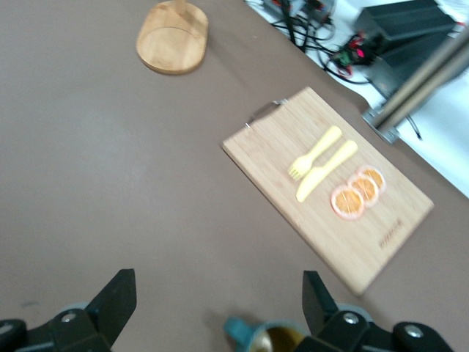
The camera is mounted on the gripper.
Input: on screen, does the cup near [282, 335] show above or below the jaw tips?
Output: below
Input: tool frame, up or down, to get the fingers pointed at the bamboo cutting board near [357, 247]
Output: down
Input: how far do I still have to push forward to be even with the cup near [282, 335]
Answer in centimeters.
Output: 15.9
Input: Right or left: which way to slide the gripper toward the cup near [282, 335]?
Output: right
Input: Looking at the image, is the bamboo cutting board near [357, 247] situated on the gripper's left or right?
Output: right
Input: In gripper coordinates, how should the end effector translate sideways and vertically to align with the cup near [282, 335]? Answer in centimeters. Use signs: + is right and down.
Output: 6.4, 13.7
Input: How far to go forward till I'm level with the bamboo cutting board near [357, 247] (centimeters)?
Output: 29.2
